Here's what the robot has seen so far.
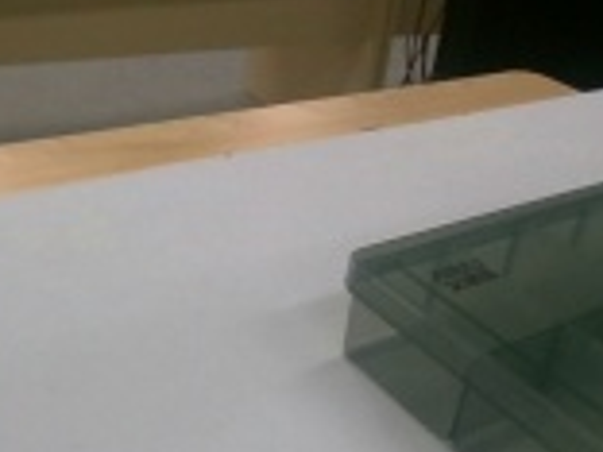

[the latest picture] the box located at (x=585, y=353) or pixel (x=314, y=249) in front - the box located at (x=585, y=353)
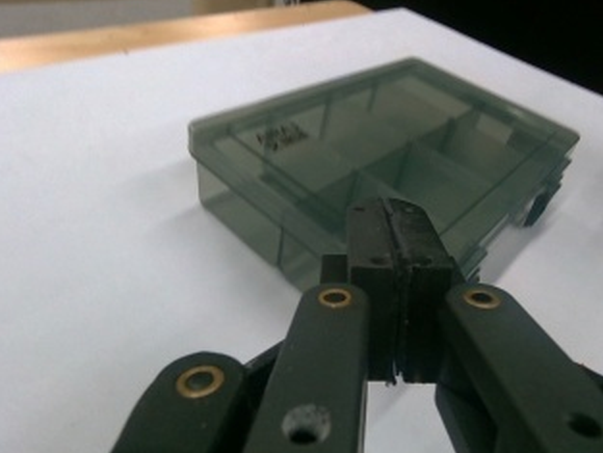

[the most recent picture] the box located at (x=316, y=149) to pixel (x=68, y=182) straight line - 13 cm
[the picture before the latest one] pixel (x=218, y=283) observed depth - 37 cm
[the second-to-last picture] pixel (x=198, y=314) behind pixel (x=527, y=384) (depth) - 9 cm
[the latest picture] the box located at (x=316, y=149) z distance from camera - 20 cm
